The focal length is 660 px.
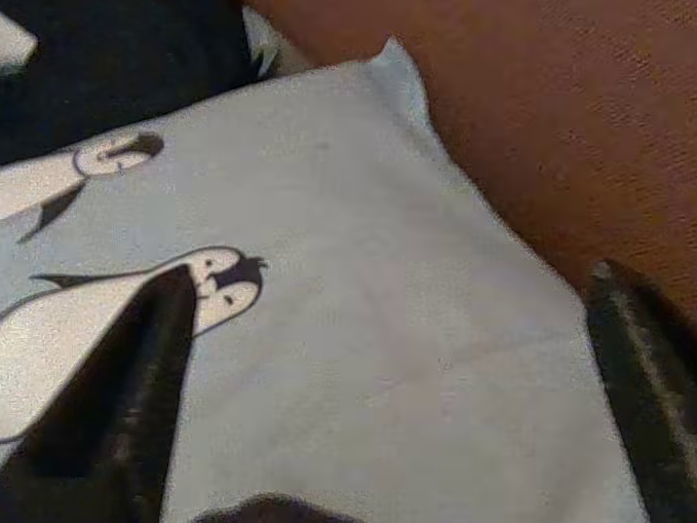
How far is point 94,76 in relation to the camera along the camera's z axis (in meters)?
0.645

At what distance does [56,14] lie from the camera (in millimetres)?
685

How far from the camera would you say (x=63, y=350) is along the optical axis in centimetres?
27.5

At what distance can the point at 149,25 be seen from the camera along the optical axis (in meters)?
0.699

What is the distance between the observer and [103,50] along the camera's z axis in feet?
2.196
